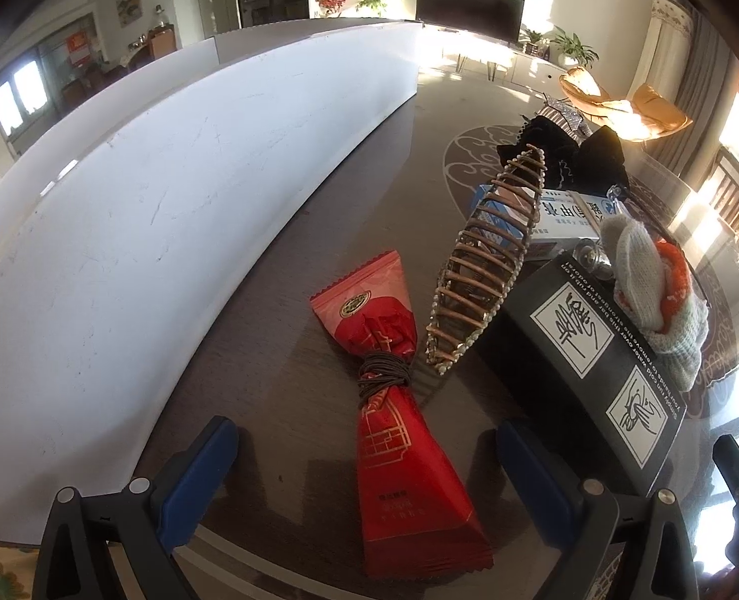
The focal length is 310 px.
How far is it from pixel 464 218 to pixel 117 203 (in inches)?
7.24

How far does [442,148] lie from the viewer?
241 mm

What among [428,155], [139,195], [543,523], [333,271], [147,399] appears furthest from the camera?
[428,155]

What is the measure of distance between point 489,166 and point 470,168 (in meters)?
0.02

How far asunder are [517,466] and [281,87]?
0.627ft

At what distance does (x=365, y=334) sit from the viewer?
10.5 cm

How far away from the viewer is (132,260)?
0.09m

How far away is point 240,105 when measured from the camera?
106 mm

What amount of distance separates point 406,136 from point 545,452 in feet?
0.85

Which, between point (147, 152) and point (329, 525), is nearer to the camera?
point (147, 152)

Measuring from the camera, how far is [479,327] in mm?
88

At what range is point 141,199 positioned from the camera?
0.267 ft

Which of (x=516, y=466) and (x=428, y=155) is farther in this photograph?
(x=428, y=155)

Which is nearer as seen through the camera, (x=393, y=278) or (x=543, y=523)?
(x=543, y=523)

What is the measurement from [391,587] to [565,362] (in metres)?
0.11

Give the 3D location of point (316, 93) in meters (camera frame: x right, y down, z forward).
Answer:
(-0.031, -0.123, 0.151)

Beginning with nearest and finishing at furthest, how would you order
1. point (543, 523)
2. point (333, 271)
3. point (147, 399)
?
point (543, 523)
point (147, 399)
point (333, 271)

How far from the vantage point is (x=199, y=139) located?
0.310 ft

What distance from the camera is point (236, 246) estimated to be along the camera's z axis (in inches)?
5.73

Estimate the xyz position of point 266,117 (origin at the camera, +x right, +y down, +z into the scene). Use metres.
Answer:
(-0.049, -0.089, 0.125)

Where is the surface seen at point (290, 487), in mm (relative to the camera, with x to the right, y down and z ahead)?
(-32, 74, 103)

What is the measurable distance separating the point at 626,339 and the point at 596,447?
47 millimetres

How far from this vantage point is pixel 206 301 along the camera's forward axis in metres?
0.14
